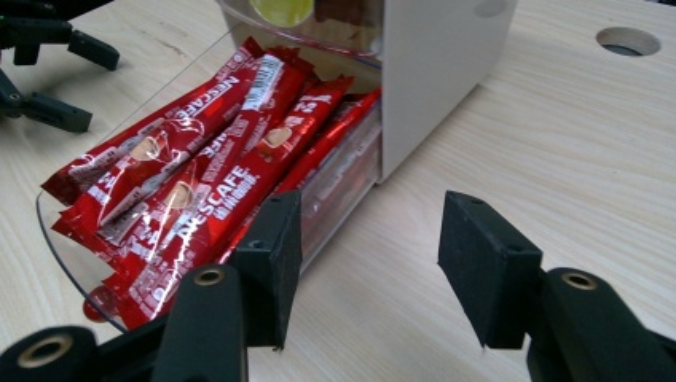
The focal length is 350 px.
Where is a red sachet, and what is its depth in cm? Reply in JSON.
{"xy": [243, 188], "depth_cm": 14.9}
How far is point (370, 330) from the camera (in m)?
0.18
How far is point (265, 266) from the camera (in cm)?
7.1
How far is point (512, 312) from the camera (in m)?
0.07
